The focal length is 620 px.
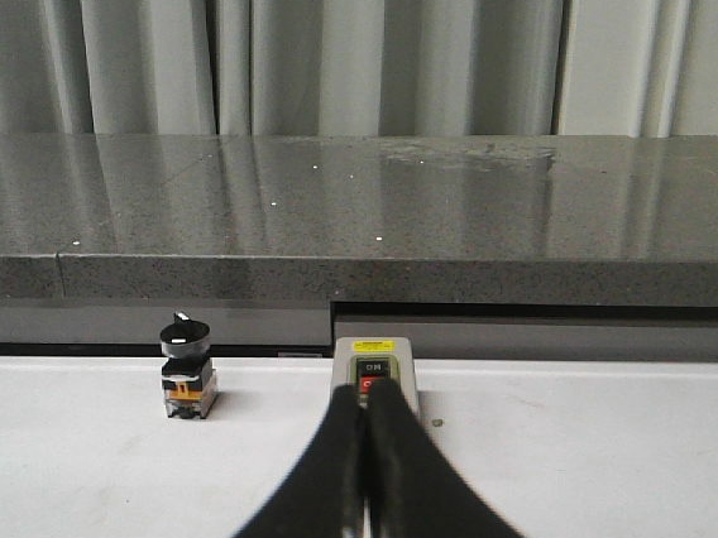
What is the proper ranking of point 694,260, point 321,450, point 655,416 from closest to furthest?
point 321,450 < point 655,416 < point 694,260

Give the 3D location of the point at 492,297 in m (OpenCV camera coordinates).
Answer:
(0.110, 0.023, 0.512)

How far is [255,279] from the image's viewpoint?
1.695 ft

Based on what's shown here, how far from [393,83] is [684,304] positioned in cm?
73.6

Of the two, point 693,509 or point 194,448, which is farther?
point 194,448

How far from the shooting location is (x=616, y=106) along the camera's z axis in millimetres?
1076

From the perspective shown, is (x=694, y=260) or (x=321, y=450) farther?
(x=694, y=260)

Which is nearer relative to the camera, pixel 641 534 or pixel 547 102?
pixel 641 534

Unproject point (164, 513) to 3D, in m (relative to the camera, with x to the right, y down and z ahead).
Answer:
(-0.115, 0.145, 0.375)

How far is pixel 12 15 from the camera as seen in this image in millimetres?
1086

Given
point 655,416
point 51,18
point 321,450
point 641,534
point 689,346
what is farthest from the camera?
point 51,18

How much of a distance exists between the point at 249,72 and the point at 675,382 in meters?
0.846

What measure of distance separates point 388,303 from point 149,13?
0.782 m

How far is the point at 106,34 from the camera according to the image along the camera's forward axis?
1.067m

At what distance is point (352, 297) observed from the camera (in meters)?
0.518

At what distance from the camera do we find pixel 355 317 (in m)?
0.544

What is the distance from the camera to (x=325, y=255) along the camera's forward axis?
514mm

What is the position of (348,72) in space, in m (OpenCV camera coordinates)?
(-0.019, -0.351, 1.108)

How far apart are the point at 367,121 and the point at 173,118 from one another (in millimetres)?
345

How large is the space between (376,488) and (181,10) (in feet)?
3.575

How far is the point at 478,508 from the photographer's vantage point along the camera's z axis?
0.074m

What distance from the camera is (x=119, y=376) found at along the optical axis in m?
0.520

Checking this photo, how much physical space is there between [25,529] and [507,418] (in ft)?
1.047
